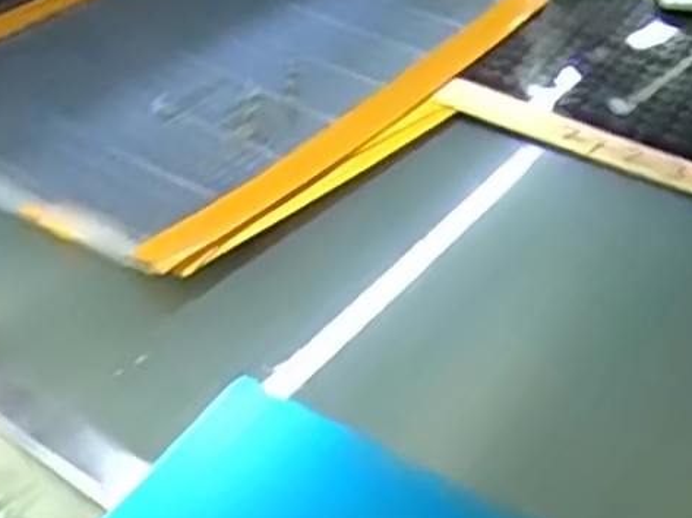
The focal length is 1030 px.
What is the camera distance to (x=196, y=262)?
2.372 feet

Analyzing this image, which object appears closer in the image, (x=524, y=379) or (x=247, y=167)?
(x=247, y=167)

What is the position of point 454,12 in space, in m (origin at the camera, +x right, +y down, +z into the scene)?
(0.108, -0.246, 1.017)

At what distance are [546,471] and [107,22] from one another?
62.2 centimetres

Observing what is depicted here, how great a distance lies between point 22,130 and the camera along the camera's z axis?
33.63 inches

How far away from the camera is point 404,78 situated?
0.933 metres

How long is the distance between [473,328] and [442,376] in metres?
0.065

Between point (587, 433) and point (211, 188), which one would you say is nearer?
point (211, 188)

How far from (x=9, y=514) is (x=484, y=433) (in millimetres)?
549

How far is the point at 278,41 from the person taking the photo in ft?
3.216

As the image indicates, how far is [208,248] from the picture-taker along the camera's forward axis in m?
0.732

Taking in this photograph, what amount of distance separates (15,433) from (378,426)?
0.490 metres

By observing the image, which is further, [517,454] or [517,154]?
[517,454]

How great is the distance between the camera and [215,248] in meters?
0.739

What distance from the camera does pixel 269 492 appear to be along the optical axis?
1.919 feet

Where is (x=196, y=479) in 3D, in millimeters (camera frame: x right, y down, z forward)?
(-84, 124, 594)

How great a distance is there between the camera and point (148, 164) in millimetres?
824

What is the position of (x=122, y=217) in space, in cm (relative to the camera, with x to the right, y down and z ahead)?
(-16.3, -3.1, 76.2)

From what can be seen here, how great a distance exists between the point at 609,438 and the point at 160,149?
1.584 ft

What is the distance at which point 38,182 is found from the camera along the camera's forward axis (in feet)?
2.623

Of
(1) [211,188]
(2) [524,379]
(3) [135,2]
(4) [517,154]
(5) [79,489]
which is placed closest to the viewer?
(5) [79,489]

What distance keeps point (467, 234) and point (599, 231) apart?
127mm

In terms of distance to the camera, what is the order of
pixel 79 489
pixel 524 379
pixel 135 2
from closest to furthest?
pixel 79 489 < pixel 524 379 < pixel 135 2
